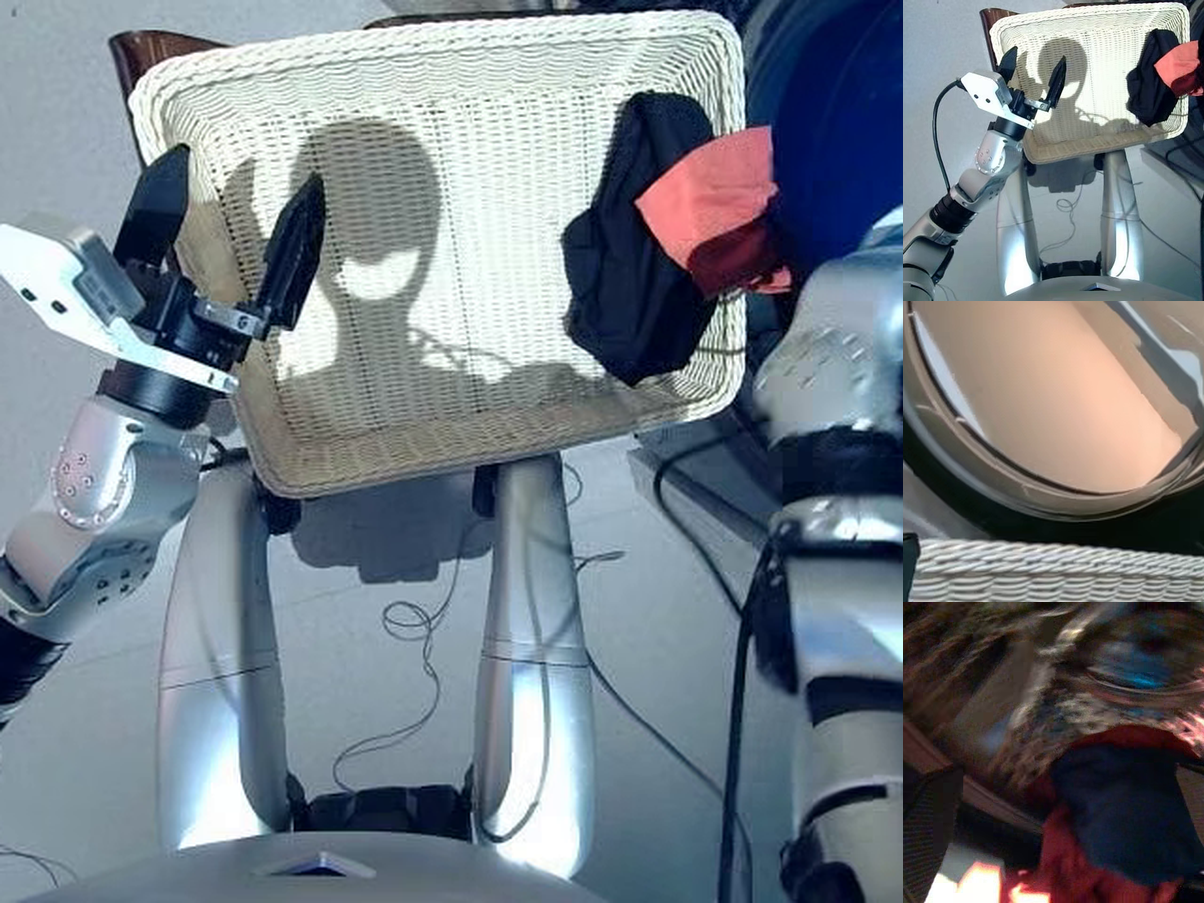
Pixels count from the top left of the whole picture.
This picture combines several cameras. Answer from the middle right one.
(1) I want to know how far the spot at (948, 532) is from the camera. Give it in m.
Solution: 0.755 m
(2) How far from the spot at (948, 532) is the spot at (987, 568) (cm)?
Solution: 51.7 cm
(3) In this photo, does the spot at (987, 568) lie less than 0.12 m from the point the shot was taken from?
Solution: no
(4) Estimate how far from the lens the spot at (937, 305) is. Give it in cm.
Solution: 37.6 cm
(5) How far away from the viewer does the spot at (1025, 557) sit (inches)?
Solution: 10.7 in
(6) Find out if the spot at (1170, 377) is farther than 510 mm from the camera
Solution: no
